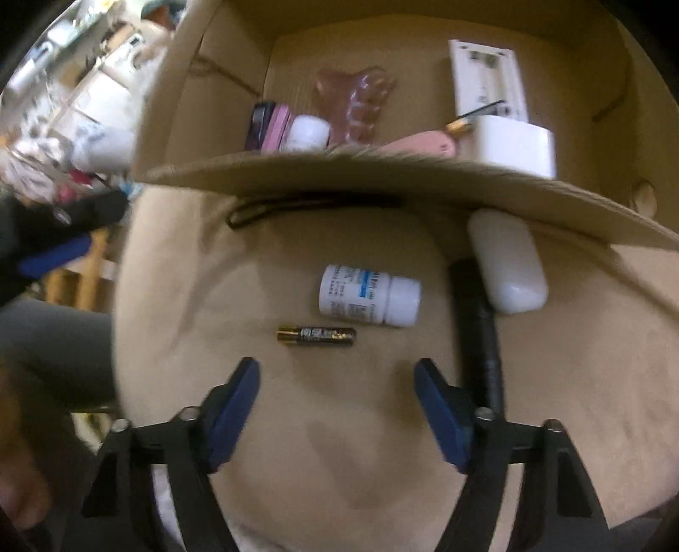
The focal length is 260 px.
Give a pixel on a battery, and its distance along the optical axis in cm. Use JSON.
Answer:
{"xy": [316, 336], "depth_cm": 13.5}

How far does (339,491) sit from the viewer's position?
0.119m

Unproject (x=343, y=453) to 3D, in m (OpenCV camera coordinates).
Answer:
(0.003, 0.086, 0.123)

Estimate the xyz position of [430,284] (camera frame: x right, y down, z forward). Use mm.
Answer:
(47, -5, 127)

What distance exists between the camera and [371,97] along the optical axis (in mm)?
138

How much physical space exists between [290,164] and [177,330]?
157 millimetres

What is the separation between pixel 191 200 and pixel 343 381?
0.626 ft

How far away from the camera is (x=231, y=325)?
0.509 ft

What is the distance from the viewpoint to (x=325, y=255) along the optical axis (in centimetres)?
14.5

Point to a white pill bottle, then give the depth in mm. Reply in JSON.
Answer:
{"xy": [369, 294], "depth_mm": 117}

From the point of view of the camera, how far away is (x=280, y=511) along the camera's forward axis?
0.412 feet

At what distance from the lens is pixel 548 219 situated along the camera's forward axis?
9.0 cm

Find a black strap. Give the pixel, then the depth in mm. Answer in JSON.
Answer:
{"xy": [314, 204], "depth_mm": 150}

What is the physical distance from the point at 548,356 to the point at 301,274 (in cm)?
14.6

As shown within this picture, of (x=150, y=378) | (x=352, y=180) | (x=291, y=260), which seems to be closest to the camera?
(x=352, y=180)

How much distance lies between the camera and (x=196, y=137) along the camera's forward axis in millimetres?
126

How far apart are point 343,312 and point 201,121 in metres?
0.150

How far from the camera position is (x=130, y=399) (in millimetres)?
183

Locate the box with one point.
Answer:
(382, 174)

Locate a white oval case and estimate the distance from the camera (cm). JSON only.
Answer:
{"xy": [507, 263], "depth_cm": 9.8}

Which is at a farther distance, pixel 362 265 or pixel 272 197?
pixel 272 197

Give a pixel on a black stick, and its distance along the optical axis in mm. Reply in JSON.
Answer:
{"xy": [477, 331], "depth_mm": 112}

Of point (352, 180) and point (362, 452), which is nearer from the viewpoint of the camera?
point (352, 180)
